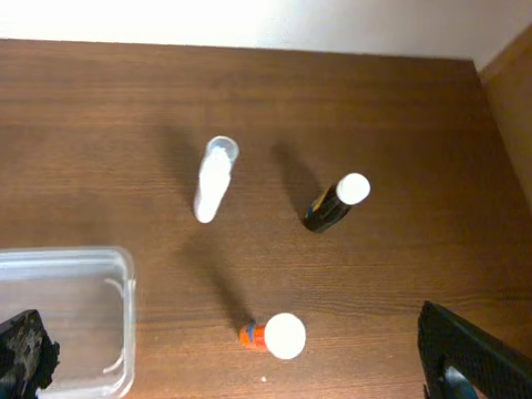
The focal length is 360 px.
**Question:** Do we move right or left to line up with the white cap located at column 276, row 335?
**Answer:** Right

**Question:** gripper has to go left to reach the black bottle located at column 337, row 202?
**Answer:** No

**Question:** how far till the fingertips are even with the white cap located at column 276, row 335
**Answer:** About 150 mm

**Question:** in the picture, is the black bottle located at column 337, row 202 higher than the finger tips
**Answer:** Yes

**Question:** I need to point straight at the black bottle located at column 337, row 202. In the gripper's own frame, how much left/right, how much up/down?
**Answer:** 132 mm right, 99 mm down

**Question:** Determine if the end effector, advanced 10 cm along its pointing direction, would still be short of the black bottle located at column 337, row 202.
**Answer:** Yes

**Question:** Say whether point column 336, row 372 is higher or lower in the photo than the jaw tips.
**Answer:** Lower

